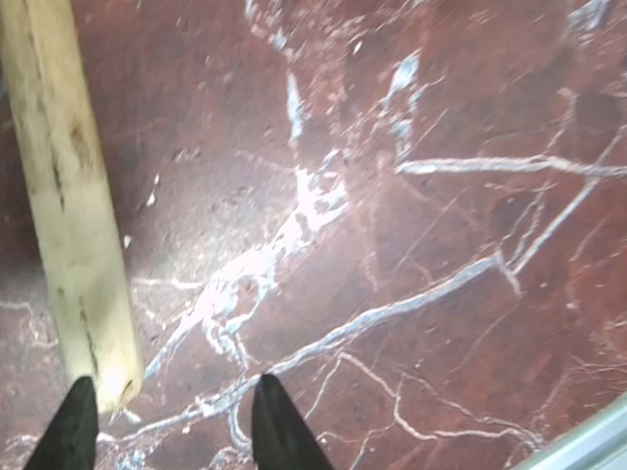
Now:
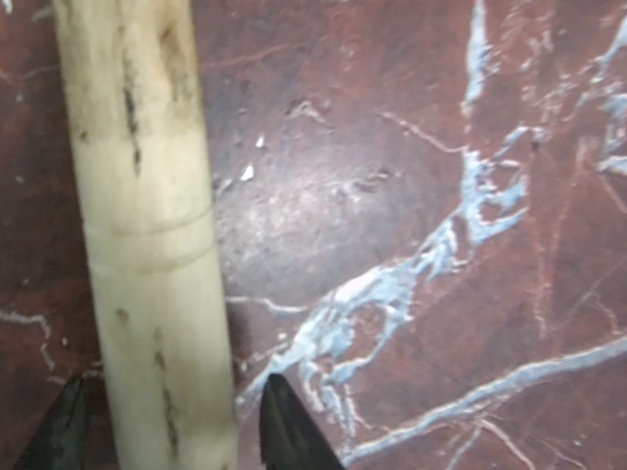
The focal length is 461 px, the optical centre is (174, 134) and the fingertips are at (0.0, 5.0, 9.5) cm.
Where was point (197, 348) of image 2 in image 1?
[106, 307]
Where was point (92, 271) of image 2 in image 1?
[44, 269]
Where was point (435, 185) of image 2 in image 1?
[279, 194]
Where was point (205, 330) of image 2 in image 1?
[110, 296]
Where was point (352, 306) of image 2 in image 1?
[233, 279]
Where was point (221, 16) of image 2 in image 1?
[122, 106]
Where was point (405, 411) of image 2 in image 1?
[282, 350]
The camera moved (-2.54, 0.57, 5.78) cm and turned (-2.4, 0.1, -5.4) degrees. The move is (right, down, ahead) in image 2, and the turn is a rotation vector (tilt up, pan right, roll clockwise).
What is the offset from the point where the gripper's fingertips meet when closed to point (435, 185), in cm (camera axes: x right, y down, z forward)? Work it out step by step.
In image 1: (279, 194)
Lens distortion: small
With the camera's turn undone = (279, 194) rotated by (2.4, -0.1, 5.4) degrees = (272, 184)
Parallax in x = 272 - 435 = -163 px
Pixels from centre = 272 - 174 = 98 px
Depth = (focal length · move right - pixels from centre · move ahead) / parallax = (461 · (-2.54) - 98 · 5.78) / (-163) = (-1170.94 - 566.44) / (-163) = -1737.38 / (-163) = 10.7 cm
Right of the camera = (x - centre x) · depth / focal length = (435 - 174) · 10.7 / 461 = 6.1 cm
Down from the camera = (y - centre y) · depth / focal length = (185 - 134) · 10.7 / 461 = 1.2 cm
From the fingertips = (right, down, depth) - fingertips = (6.1, 1.2, 10.7) - (0.0, 5.0, 9.5) = (6.1, -3.8, 1.2) cm
Between the fingers? no
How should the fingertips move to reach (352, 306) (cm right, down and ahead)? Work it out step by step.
In image 1: (233, 279)
Lens distortion: small
With the camera's turn undone = (233, 279) rotated by (2.4, -0.1, 5.4) degrees = (219, 263)
Parallax in x = 219 - 352 = -133 px
Pixels from centre = 219 - 174 = 45 px
Depth = (focal length · move right - pixels from centre · move ahead) / parallax = (461 · (-2.54) - 45 · 5.78) / (-133) = (-1170.94 - 260.1) / (-133) = -1431.04 / (-133) = 10.8 cm
Right of the camera ≈ 4.2 cm
Down from the camera ≈ 3.8 cm
From the fingertips = (right, down, depth) - fingertips = (4.2, 3.8, 10.8) - (0.0, 5.0, 9.5) = (4.2, -1.2, 1.3) cm
Between the fingers? no
